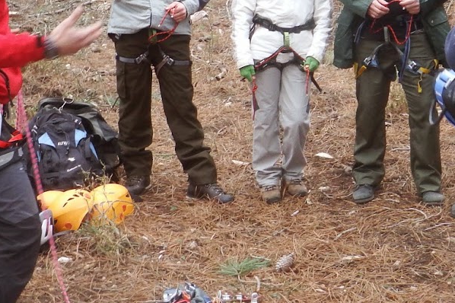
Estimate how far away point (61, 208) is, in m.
5.18
